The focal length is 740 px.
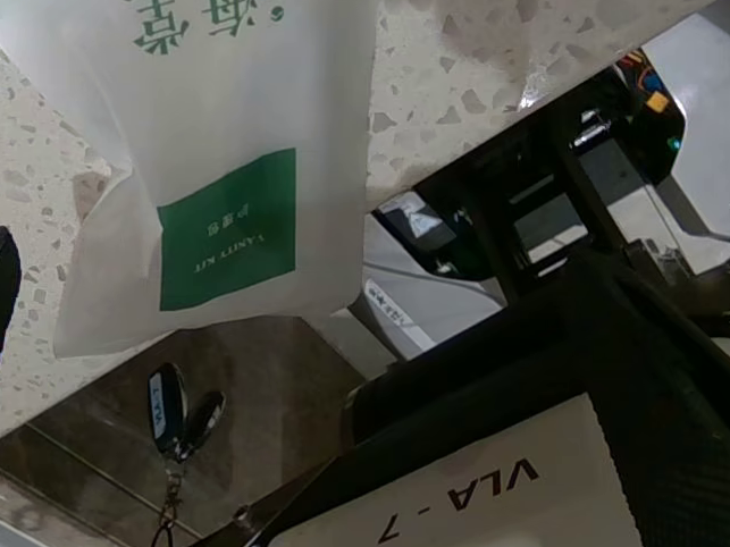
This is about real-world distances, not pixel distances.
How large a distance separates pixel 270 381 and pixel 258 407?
0.080 metres

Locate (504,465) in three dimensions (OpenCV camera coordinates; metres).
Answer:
(0.044, 0.064, 0.252)

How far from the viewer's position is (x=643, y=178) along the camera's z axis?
99.7 cm

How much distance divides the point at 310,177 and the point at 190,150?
2.7 cm

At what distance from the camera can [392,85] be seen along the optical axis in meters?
0.139

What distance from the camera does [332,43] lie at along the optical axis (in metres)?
0.127

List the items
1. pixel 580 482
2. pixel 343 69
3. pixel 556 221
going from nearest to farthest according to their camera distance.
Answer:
pixel 343 69 < pixel 580 482 < pixel 556 221

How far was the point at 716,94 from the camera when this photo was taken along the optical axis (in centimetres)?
90.2

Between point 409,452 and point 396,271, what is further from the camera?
point 396,271

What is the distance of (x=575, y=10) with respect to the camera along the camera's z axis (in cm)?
13.4

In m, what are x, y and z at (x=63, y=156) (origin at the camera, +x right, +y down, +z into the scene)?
(-0.060, -0.024, 0.140)

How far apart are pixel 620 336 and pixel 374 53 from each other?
63 millimetres

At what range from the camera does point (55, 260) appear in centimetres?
15.7

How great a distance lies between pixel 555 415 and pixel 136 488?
0.643 metres

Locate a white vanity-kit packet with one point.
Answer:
(207, 110)

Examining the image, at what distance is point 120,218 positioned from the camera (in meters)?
0.145

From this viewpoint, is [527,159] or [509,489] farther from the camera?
[527,159]

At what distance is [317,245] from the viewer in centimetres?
15.1
